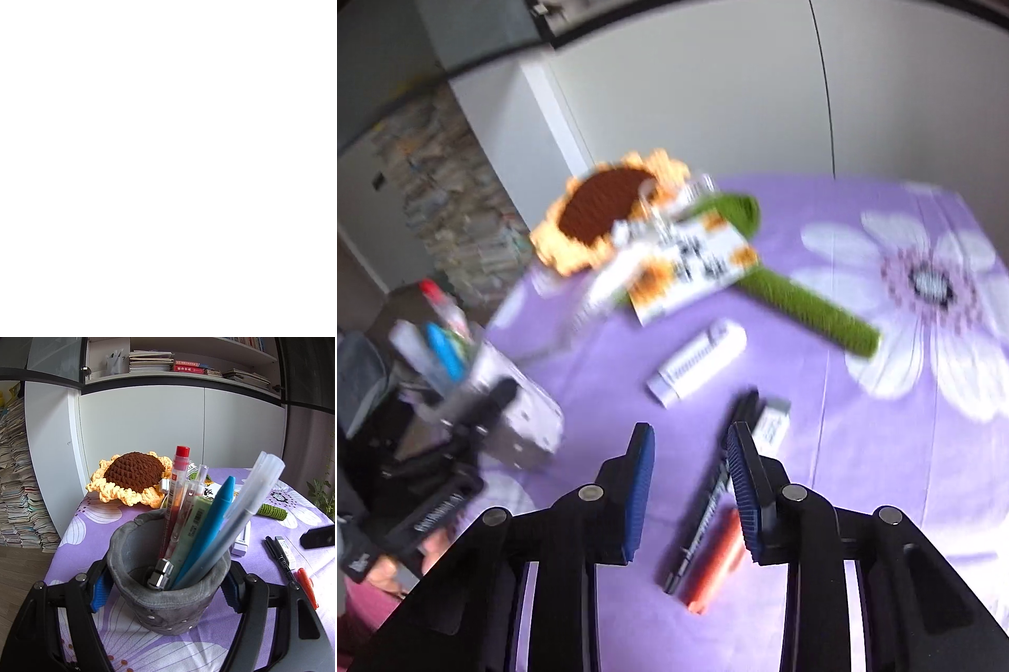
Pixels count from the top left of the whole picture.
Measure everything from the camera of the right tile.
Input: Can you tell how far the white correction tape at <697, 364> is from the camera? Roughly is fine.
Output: 219 millimetres
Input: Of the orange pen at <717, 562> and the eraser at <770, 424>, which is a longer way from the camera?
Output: the eraser
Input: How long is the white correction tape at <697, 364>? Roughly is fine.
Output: 78 millimetres
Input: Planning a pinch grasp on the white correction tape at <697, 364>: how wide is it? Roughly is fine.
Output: 30 millimetres
